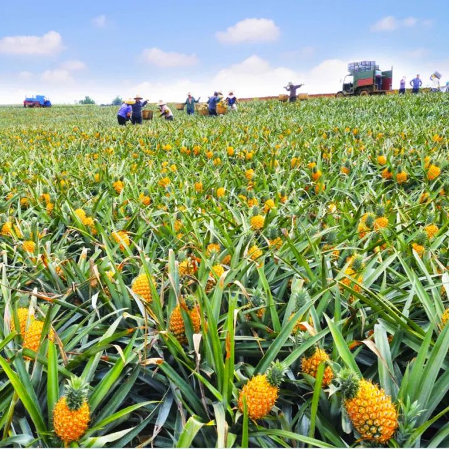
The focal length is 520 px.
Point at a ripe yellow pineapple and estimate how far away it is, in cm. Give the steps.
Position in the image: (367, 407)
Edges: (342, 371), (389, 439)
Size in pixels = √((389 − 342)² + (439 − 371)²) = 83 px
Real size ≈ 22.0 cm
Distance = focal length × real size / size in pixels = 520 × 22.0 / 83 = 137.8 cm
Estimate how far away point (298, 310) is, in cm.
183.8
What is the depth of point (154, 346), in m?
1.858
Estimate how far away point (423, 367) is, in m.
1.568
